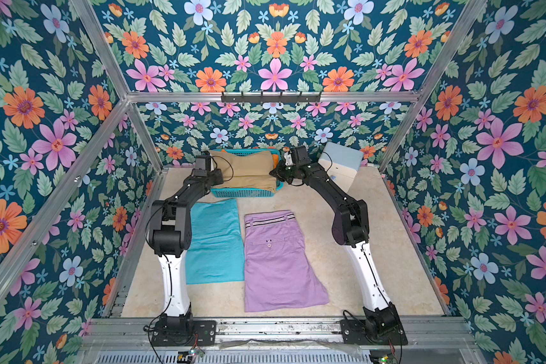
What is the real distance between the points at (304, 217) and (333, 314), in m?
0.386
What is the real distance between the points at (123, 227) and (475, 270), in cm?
127.8
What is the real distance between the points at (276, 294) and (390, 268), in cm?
45.5
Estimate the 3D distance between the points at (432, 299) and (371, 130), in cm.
72.7
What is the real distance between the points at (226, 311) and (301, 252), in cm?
34.2
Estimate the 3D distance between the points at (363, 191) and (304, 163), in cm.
42.8
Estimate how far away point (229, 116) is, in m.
1.042
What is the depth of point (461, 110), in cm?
78.3
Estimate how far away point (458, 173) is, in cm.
79.9
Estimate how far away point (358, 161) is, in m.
1.043
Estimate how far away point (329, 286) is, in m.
0.849
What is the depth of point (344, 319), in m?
0.773
